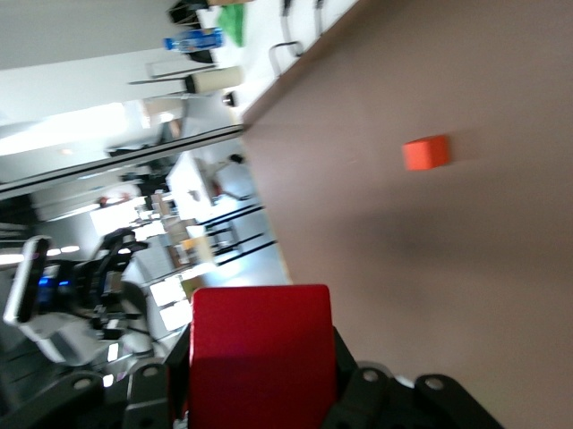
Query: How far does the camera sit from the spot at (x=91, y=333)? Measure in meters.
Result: Approximately 0.366 metres.
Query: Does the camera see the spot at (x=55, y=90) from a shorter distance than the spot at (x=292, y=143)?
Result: no
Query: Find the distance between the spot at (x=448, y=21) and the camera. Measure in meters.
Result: Maybe 0.523 metres.
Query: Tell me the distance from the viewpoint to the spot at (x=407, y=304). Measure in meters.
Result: Close to 0.848 metres.
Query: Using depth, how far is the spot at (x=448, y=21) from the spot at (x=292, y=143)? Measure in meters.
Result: Roughly 0.610 metres.
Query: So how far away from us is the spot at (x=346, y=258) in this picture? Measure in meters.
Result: Roughly 1.032 metres from the viewpoint.
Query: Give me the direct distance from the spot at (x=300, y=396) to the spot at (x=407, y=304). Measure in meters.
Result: 0.802 metres or so.
